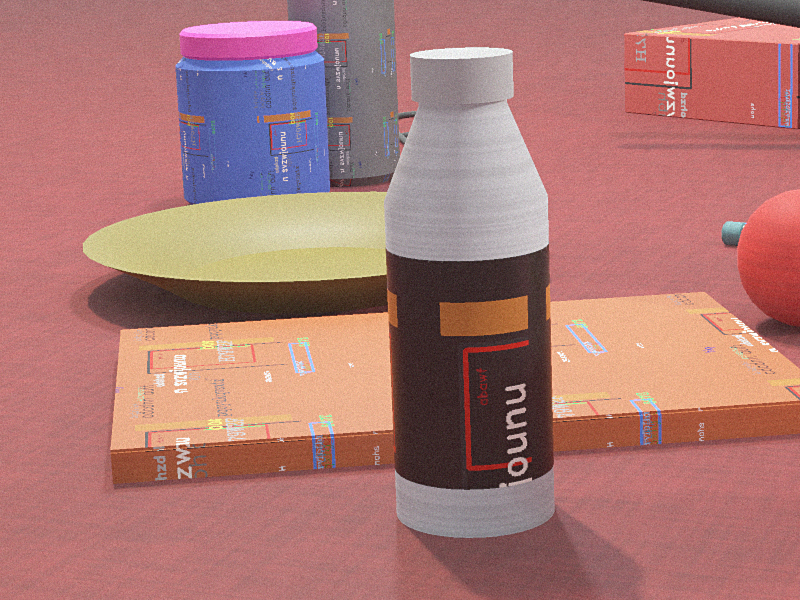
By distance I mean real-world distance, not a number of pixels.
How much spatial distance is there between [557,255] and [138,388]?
1.024 feet

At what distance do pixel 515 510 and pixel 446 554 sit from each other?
27mm

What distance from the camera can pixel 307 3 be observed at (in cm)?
116.1

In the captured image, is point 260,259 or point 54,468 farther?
point 260,259

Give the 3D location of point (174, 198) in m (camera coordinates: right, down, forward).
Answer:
(-0.135, -0.061, 1.170)

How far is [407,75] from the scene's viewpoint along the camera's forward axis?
5.721 ft

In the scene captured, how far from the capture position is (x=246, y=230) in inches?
39.30

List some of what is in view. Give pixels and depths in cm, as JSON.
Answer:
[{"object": "book", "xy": [345, 395], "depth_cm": 69.4}, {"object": "jar", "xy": [251, 111], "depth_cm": 108.7}]

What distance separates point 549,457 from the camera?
59.0 centimetres

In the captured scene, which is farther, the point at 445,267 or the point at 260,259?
the point at 260,259

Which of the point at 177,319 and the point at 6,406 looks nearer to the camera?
the point at 6,406

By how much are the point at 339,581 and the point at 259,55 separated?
0.58 m

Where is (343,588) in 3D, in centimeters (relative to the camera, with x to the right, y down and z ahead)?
(-1.6, 8.0, 54.4)

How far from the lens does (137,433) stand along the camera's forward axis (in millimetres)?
658

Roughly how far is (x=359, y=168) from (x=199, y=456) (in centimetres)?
55.1

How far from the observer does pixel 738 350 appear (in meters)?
0.73

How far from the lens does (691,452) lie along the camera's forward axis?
25.66 inches

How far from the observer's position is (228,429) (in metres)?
0.66
